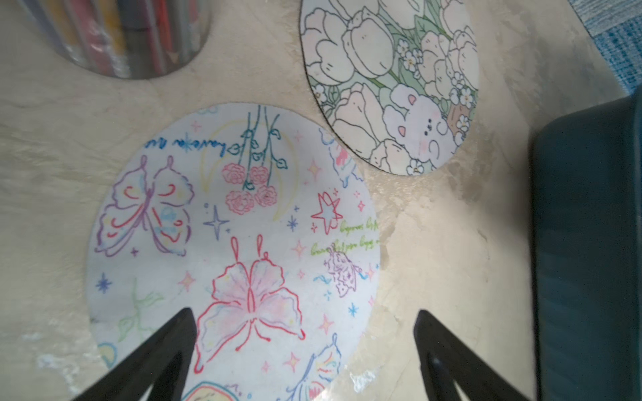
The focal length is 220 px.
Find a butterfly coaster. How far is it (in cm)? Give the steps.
Position in the image: (237, 227)
Endpoints: (88, 252), (379, 252)
Apparent span = 379 − 88 = 291 px
Real span ≈ 16.6 cm
Distance = focal length × real span ÷ apparent span = 220 × 16.6 ÷ 291 = 12.5 cm
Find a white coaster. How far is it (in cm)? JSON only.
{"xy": [391, 53], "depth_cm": 17.0}
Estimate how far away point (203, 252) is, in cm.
12.3
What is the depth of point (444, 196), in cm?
19.1
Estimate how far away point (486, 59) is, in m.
0.21
